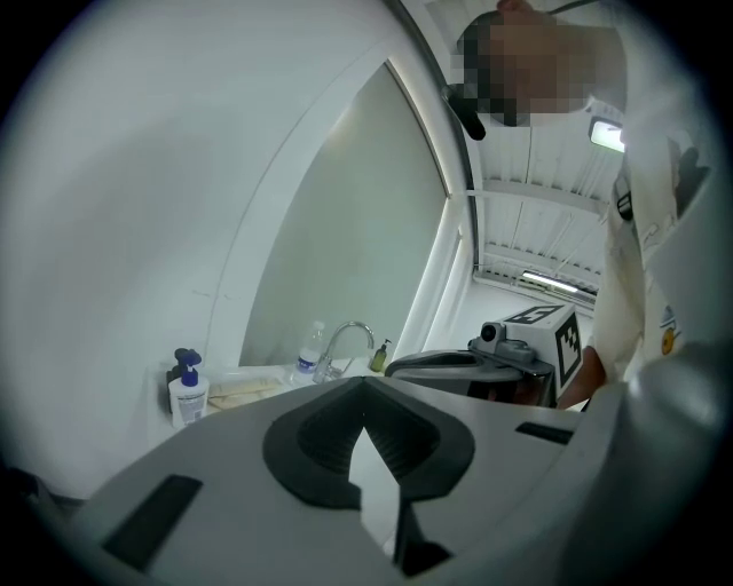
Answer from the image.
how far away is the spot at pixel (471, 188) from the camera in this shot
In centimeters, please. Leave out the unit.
159

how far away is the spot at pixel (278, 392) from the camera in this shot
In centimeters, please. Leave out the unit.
41

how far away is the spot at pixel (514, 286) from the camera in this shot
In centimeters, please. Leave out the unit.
283

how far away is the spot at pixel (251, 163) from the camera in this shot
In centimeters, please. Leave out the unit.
30

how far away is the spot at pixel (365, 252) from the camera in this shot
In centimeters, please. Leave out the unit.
91

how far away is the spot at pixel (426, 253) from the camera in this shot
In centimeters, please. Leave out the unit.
160

